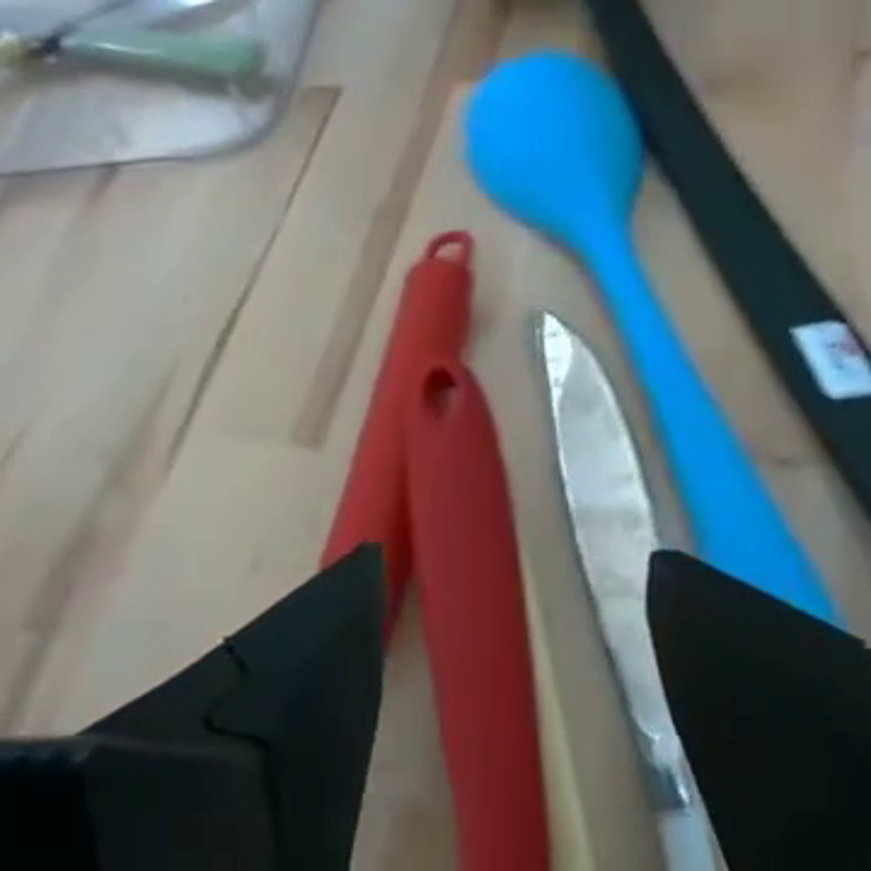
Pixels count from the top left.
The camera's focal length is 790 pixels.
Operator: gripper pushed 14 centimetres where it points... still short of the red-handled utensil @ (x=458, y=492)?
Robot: no
